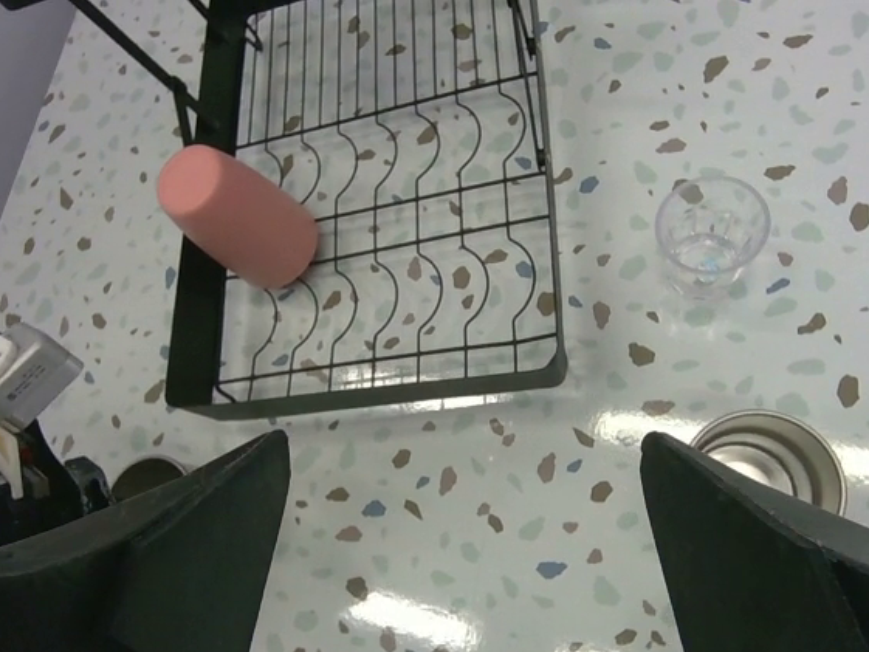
Prompt: Find the true width of the pink cup located at (245, 222).
Response: 6.6 cm.

Prompt: Looking at this photo, what's the depth of the pink cup located at (245, 222)?
Response: 42.0 cm.

Prompt: how long the pink cup located at (245, 222) is?
Response: 12.2 cm.

